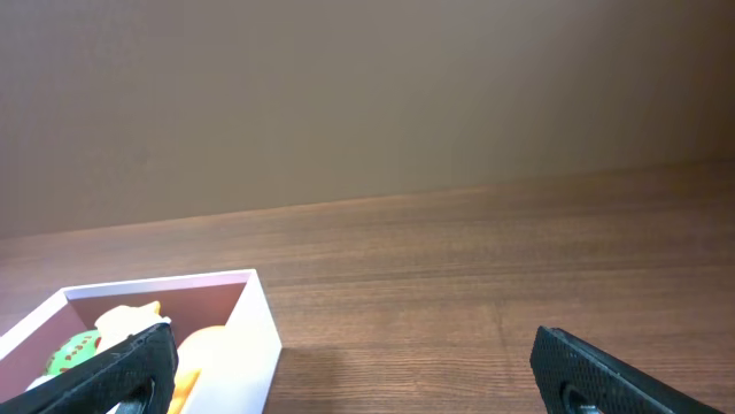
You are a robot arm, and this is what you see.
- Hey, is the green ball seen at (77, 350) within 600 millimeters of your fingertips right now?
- Yes
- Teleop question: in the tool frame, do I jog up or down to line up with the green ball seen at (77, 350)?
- Down
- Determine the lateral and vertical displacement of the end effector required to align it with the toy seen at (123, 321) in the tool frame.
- Left: 18.7 centimeters, then down: 12.8 centimeters
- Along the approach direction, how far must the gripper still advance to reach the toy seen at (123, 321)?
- Approx. 14.9 centimeters
